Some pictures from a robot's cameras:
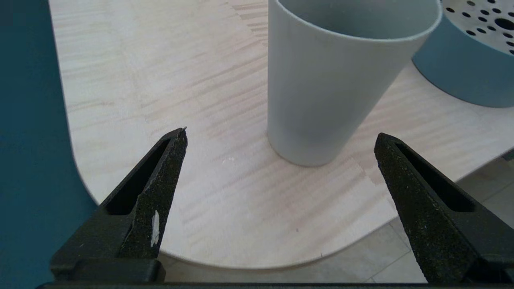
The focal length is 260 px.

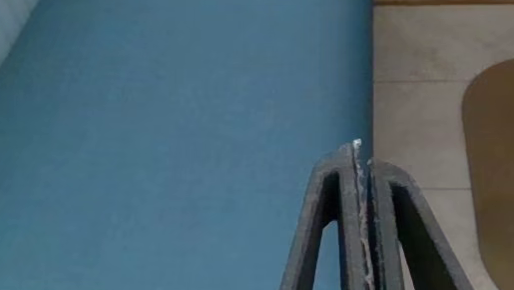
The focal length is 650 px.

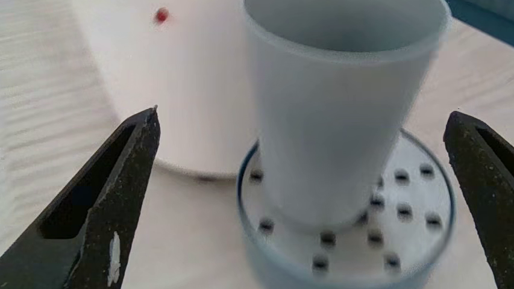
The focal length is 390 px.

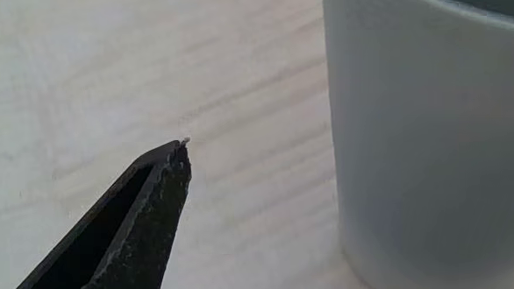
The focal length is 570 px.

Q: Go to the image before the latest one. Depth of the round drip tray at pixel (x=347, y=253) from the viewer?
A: 21.6 centimeters
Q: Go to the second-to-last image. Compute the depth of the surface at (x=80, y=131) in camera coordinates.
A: 37.2 centimeters
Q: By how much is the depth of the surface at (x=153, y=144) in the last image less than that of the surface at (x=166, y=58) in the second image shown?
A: 62.3 centimeters
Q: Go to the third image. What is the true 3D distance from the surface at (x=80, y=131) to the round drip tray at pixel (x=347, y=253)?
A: 27.6 centimeters
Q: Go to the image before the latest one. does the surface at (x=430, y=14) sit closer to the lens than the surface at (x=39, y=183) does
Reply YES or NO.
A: YES
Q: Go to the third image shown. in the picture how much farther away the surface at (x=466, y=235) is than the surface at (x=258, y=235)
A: 4.6 centimeters
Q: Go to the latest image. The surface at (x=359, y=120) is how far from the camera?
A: 11.8 centimeters
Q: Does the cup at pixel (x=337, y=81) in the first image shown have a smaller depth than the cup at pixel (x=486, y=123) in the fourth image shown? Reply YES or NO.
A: NO
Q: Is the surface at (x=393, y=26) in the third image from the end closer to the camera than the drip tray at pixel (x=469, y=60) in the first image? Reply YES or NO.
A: NO
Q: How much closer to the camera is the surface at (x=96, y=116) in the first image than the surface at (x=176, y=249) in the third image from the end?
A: 40.8 centimeters
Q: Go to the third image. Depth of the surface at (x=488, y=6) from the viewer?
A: 109.2 centimeters
